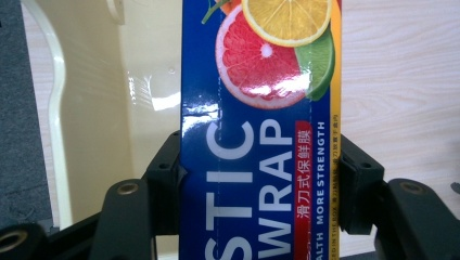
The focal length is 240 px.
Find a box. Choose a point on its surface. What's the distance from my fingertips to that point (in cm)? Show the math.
Where the fingertips would meet: at (250, 145), depth ≈ 11.4 cm
Box: at (260, 116), depth ≈ 7.9 cm
Ahead = object depth - fingertip depth = 7.9 - 11.4 = -3.5 cm
Right of the fingertips ≈ 0.1 cm
Down from the fingertips ≈ -1.2 cm
Distance = sqrt(ahead^2 + right^2 + down^2) = sqrt((-3.5)^2 + 0.1^2 + (-1.2)^2) = 3.7 cm
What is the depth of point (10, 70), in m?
0.906
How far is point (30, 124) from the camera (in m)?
0.917
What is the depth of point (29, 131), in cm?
91.7
